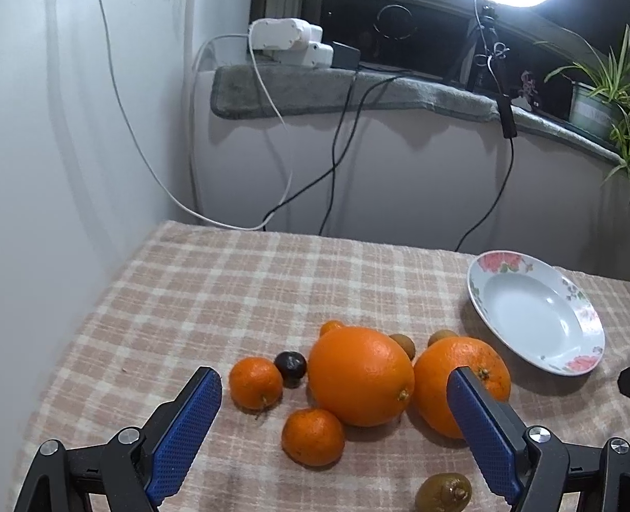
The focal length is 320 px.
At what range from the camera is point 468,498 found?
124 mm

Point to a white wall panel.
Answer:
(34, 173)

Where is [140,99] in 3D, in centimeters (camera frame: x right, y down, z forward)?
(-21.2, -19.3, 30.5)

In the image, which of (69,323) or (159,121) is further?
(159,121)

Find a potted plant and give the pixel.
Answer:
[607,96]

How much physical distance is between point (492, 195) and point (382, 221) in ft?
0.668

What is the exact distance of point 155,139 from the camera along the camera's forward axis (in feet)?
1.188

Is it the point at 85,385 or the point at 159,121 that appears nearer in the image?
the point at 85,385

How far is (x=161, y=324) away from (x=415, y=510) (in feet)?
0.823

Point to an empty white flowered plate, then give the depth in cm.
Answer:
[536, 316], 27.7 cm

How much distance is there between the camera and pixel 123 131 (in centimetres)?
29.0

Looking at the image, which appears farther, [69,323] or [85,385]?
[69,323]

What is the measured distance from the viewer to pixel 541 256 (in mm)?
531

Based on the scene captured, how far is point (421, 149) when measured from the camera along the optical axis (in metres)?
0.450

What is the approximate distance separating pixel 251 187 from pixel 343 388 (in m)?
0.409

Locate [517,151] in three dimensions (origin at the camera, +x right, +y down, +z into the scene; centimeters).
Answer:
(32.9, -18.2, 42.2)

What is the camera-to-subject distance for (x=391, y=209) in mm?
514

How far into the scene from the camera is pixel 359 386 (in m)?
0.166

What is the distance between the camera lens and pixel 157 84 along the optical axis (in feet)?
1.091

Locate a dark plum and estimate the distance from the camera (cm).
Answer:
(290, 367), 21.4 cm

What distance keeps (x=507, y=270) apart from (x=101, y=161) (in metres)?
0.461
